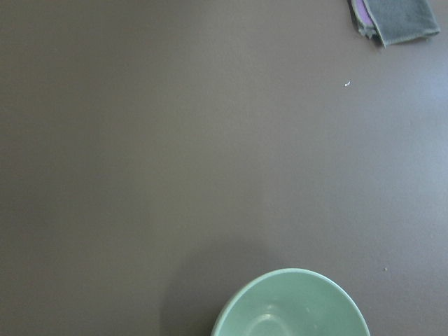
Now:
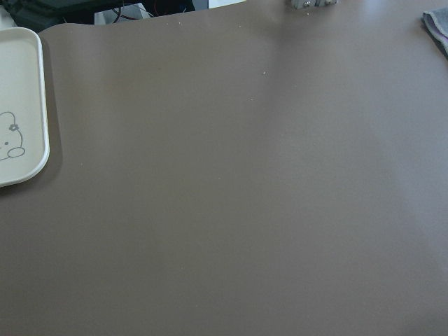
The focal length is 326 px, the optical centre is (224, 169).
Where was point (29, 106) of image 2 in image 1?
out of view
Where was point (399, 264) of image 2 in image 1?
[223, 185]
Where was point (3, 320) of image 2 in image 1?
out of view
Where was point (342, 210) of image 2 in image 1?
[184, 120]
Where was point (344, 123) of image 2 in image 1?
[220, 37]
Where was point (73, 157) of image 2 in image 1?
out of view
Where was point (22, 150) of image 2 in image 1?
out of view
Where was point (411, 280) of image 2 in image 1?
[230, 202]
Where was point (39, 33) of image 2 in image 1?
out of view
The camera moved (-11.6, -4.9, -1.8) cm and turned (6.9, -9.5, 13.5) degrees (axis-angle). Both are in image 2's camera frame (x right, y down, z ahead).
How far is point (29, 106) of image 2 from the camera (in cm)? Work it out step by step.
Same point in image 1: out of view, so can't triangulate
Depth by eye ≈ 38.1 cm
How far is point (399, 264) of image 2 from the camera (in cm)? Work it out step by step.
Same point in image 1: (223, 185)
Lens distortion: small
Corrected for the turn = (223, 185) rotated by (-6.9, 9.5, -13.5) degrees = (286, 218)
Disparity in x = 286 - 399 = -113 px
Pixels from centre = 286 - 224 = 62 px
Depth = (focal length × move right - pixels from centre × move ahead) / disparity = (326 × (-11.6) - 62 × (-1.8)) / (-113) = (-3781.6 - (-111.6)) / (-113) = -3670 / (-113) = 32.5 cm
